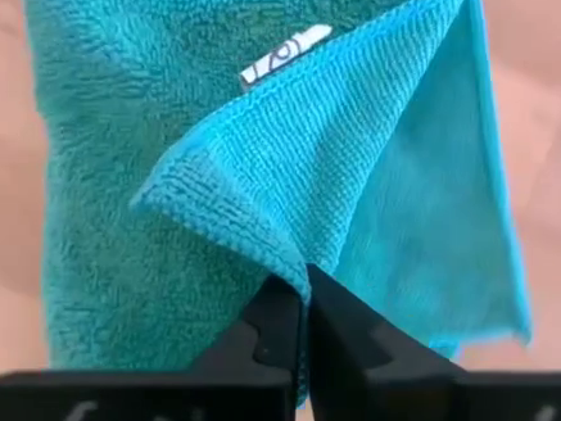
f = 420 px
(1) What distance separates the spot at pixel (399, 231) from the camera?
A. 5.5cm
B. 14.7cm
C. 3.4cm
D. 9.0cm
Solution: B
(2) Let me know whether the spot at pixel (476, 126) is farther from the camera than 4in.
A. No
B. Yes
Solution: B
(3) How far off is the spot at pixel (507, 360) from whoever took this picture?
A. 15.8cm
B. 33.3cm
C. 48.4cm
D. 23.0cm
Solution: A
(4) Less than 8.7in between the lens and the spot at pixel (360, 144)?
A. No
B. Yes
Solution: B
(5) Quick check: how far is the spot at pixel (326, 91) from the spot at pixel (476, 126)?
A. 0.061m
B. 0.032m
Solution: A
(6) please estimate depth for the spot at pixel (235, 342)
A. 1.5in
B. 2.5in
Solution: B
